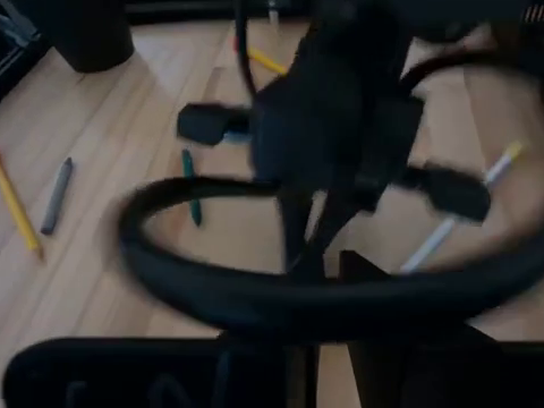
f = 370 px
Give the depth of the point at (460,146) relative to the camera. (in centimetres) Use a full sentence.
The distance between the lens and the point at (460,146) is 30.8 centimetres.
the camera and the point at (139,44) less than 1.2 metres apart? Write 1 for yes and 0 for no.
1
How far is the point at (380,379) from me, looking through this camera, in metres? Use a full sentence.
The estimated depth of the point at (380,379) from the camera is 0.070 metres.
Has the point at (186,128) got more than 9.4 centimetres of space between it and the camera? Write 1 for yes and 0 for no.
1
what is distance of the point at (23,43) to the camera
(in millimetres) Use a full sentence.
Along the camera's viewing axis, the point at (23,43) is 496 millimetres out.
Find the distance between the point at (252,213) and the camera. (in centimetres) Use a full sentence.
The camera is separated from the point at (252,213) by 29.5 centimetres.
